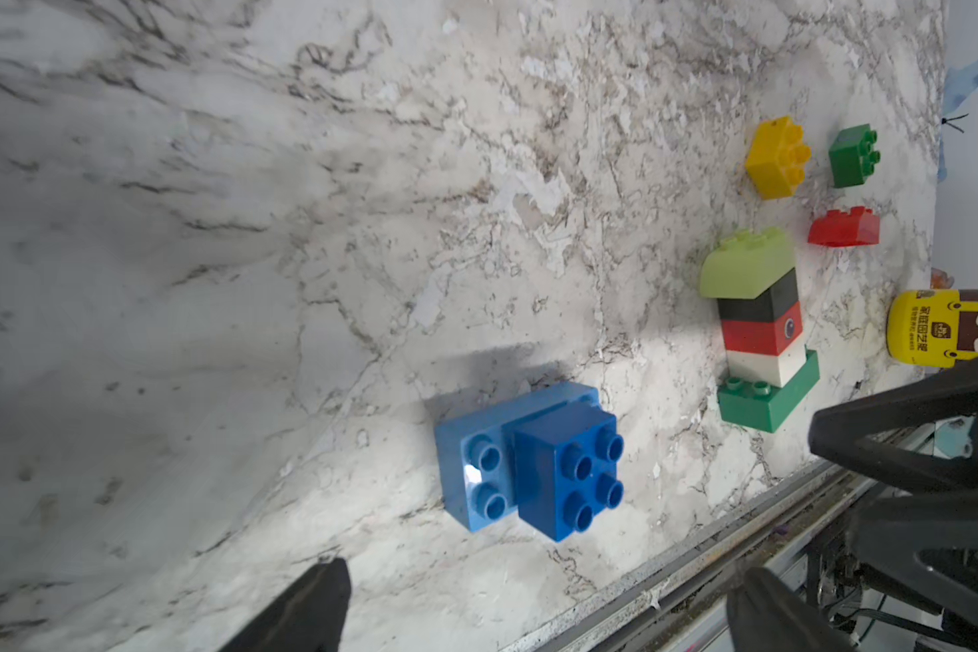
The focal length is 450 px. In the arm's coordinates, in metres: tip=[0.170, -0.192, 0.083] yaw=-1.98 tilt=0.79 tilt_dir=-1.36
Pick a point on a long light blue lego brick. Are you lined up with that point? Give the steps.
Long light blue lego brick: at (474, 440)
Spot straight below the gripper: (397, 480)
Gap right in the picture: about 0.016 m
Gap up in the picture: about 0.015 m
Picture right, in the arm's axes = (cos(yaw), sin(yaw)) = (cos(-1.98), sin(-1.98)) = (-0.398, -0.917)
Picture up, in the arm's axes = (-sin(yaw), cos(yaw)) = (0.917, -0.398)
Move = gap right * picture right + gap up * picture up = 0.016 * (-0.398, -0.917) + 0.015 * (0.917, -0.398) = (0.007, -0.021) m
New position = tip + move = (0.170, -0.192) + (0.007, -0.021) = (0.177, -0.213) m
Distance to move = sqrt(0.007^2 + (-0.021)^2) = 0.022 m
Lined up (within 0.02 m)? 0.022 >= 0.02, so no
